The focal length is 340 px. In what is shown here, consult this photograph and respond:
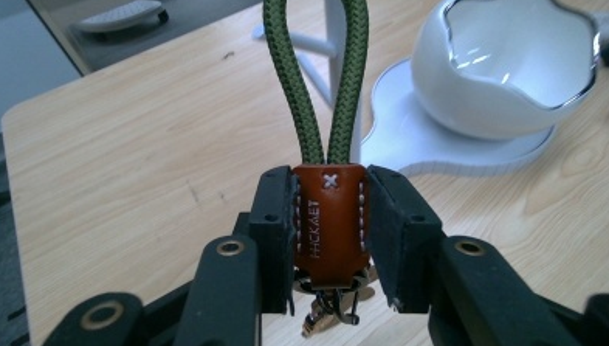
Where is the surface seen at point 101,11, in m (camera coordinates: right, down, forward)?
(-0.659, -0.523, 1.070)

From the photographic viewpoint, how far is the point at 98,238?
0.279 meters

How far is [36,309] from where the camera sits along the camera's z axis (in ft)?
0.799

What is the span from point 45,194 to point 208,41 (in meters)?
0.285

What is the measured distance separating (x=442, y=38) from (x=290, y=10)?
0.327 meters

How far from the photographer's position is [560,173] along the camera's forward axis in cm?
28.6

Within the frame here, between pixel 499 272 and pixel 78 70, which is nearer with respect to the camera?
pixel 499 272

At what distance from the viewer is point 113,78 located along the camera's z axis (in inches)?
17.11

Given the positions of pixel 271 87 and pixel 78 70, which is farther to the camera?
pixel 78 70

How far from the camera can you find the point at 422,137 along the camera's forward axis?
1.012 feet

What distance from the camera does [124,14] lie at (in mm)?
1306

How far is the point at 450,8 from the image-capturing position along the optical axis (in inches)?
9.99

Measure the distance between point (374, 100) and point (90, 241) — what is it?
0.296 metres

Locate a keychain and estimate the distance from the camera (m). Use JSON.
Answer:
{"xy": [327, 214], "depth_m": 0.097}

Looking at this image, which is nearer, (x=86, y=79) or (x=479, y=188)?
(x=479, y=188)

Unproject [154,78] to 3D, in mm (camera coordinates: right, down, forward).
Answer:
(-193, -121, 426)

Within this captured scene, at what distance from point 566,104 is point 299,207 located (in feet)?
0.780

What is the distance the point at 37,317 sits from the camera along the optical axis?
240 millimetres
